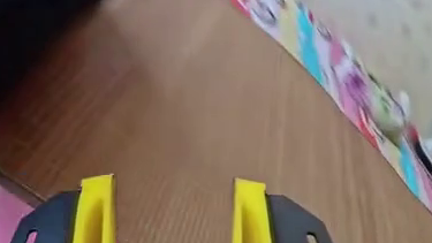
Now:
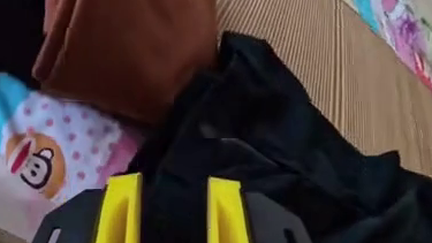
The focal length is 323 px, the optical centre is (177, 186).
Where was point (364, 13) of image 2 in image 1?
[310, 66]
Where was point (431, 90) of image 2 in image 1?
[375, 146]
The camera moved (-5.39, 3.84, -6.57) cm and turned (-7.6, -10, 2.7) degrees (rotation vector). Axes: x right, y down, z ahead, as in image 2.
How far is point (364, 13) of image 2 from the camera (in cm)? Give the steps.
Match in image 1: (310, 66)
Lens distortion: too large to triangulate
Depth ~ 87.3 cm
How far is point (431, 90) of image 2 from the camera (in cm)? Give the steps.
Match in image 1: (375, 146)
Lens distortion: too large to triangulate
Depth ~ 88.6 cm
